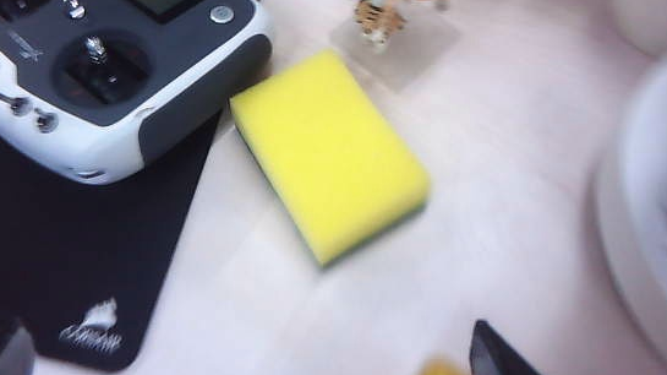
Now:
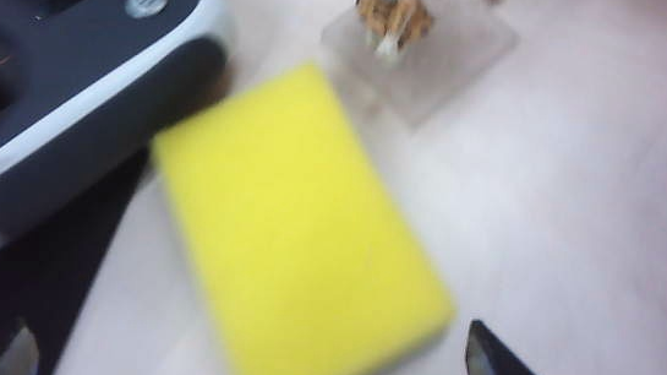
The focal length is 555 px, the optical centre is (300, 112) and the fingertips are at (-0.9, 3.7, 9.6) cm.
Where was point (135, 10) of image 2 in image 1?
[215, 20]
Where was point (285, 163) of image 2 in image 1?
[321, 107]
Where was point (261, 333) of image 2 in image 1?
[317, 202]
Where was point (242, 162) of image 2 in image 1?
[293, 108]
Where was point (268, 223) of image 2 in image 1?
[314, 142]
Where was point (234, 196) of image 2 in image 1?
[290, 128]
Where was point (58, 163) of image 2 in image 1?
[177, 113]
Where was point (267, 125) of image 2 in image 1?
[306, 86]
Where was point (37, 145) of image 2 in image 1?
[167, 99]
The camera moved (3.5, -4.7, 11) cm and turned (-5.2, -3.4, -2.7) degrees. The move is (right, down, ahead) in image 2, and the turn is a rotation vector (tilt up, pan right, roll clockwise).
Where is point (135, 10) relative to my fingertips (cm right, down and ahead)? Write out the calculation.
Match in image 1: (215, 20)
Lens distortion: small
Corrected for the turn = (215, 20) rotated by (5.2, 3.4, 2.7) degrees = (253, -35)
Parallax in x = 253 - 135 = 118 px
Pixels from centre = 253 - 300 = -47 px
Depth = (focal length × move right - pixels from centre × move ahead) / parallax = (555 × 3.5 - (-47) × 11) / 118 = (1942.5 - (-517)) / 118 = 2459.5 / 118 = 20.8 cm
Right of the camera = (x - centre x) × depth / focal length = (135 - 300) × 20.8 / 555 = -6.2 cm
Down from the camera = (y - centre y) × depth / focal length = (10 - 112) × 20.8 / 555 = -3.8 cm
From the fingertips = (right, down, depth) - fingertips = (-6.2, -3.8, 20.8) - (-0.9, 3.7, 9.6) = (-5.3, -7.5, 11.2) cm
Between the fingers? no
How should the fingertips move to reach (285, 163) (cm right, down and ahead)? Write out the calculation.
Match in image 1: (321, 107)
Lens distortion: small
Corrected for the turn = (321, 107) rotated by (5.2, 3.4, 2.7) degrees = (356, 58)
Parallax in y = 58 - 163 = -105 px
Pixels from centre = 58 - 112 = -54 px
Depth = (focal length × move down - pixels from centre × move ahead) / parallax = (555 × (-4.7) - (-54) × 11) / (-105) = (-2608.5 - (-594)) / (-105) = -2014.5 / (-105) = 19.2 cm
Right of the camera = (x - centre x) × depth / focal length = (285 - 300) × 19.2 / 555 = -0.5 cm
Down from the camera = (y - centre y) × depth / focal length = (163 - 112) × 19.2 / 555 = 1.8 cm
From the fingertips = (right, down, depth) - fingertips = (-0.5, 1.8, 19.2) - (-0.9, 3.7, 9.6) = (0.4, -1.9, 9.6) cm
Between the fingers? no
